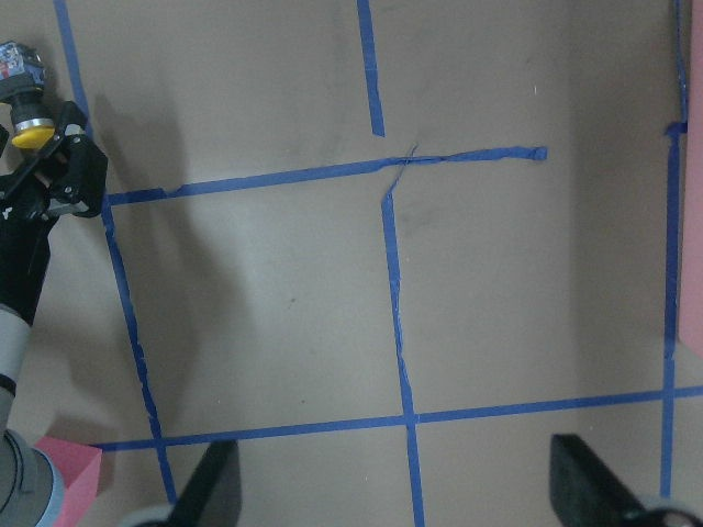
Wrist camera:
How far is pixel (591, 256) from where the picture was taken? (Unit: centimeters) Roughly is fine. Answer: About 44 cm.
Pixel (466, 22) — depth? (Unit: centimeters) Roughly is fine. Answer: About 40 cm.
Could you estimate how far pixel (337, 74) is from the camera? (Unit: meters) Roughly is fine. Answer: About 0.42 m.
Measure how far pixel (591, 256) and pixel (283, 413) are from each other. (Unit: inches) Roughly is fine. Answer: About 12 in.
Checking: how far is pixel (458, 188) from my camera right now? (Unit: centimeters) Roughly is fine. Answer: About 43 cm.
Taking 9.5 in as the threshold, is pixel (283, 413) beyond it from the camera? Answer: Yes.
